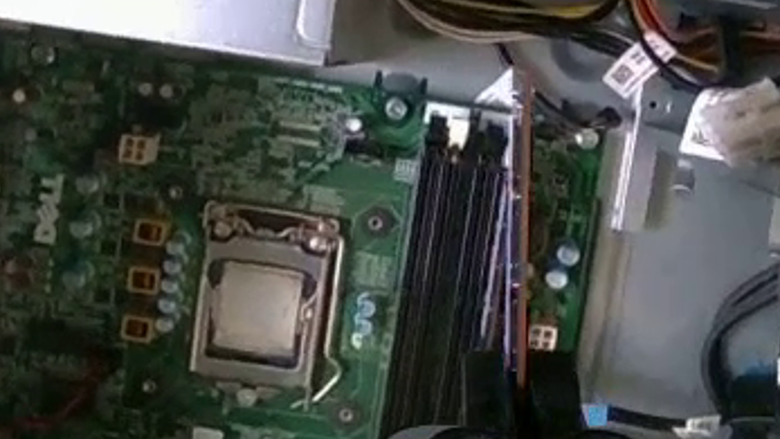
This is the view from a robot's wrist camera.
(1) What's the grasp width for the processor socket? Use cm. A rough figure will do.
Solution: Looks like 5 cm.
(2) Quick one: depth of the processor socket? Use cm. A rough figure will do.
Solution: It's 33 cm away.
